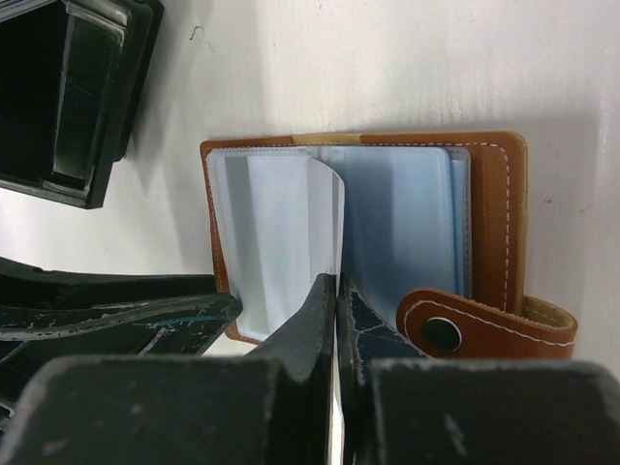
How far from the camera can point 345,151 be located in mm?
154

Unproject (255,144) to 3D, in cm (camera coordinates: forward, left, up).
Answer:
(18.9, 2.4, 3.9)

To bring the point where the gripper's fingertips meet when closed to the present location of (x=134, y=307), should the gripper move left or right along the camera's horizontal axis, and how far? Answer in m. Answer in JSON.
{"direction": "left", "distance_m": 0.082}

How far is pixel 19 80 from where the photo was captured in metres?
0.24

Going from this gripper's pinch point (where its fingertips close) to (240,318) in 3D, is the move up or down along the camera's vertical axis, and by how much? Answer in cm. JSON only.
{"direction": "down", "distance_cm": 2.6}

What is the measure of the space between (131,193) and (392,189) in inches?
7.41

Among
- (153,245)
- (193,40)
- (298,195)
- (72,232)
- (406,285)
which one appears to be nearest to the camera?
(406,285)

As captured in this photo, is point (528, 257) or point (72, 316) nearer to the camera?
point (528, 257)

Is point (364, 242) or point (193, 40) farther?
point (193, 40)

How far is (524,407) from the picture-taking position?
30 mm

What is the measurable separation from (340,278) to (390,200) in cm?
3.3

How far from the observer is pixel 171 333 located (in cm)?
19.0

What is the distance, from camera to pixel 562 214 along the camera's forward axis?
11.5 cm

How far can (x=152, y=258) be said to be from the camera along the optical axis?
27.3 cm

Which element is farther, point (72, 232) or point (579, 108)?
point (72, 232)

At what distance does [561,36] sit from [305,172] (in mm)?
98

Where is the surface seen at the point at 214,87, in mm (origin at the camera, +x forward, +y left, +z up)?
(197, 44, 67)

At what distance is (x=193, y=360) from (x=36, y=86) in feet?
0.80

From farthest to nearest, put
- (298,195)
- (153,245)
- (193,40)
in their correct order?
(153,245) > (193,40) > (298,195)

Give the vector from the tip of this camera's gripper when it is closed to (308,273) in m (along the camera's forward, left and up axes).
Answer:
(0.036, 0.010, -0.001)

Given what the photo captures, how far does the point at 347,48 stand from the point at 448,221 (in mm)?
71

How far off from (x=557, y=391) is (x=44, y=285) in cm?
20.6

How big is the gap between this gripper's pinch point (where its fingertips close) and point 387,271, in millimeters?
20

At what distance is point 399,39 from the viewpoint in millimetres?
134

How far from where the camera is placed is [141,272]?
28.8 centimetres

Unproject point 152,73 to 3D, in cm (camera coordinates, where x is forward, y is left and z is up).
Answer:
(22.4, 8.1, 8.3)

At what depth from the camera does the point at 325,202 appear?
165 mm
